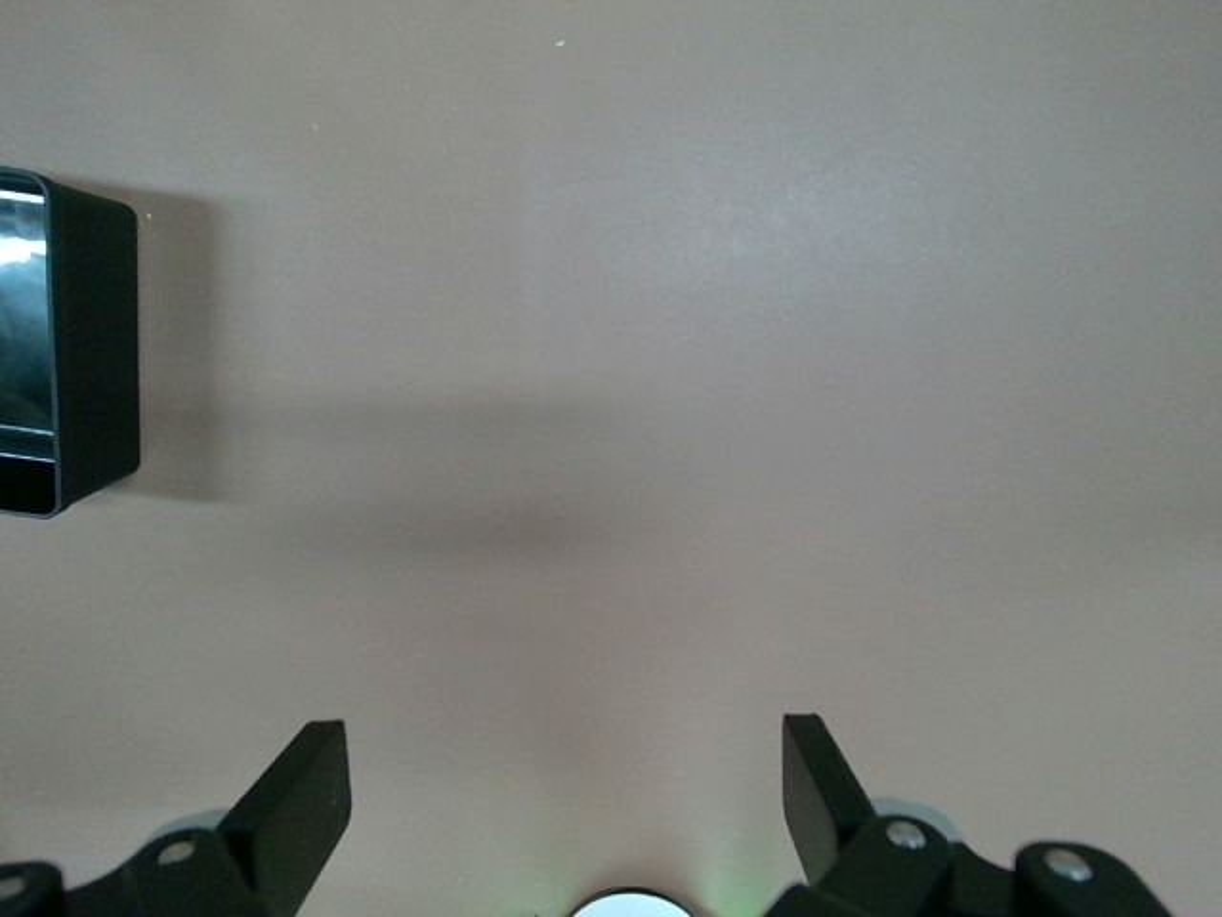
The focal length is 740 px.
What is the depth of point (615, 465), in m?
0.615
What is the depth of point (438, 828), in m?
0.703
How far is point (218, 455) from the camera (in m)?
0.629
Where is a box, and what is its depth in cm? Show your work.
Pixel: (86, 354)
Opposite edges: (70, 188), (70, 505)
Span in the image = 505 - 188 = 317 px
Physical span ≈ 22.7 cm
Distance = focal length · physical span / span in the image = 740 · 22.7 / 317 = 53.0 cm
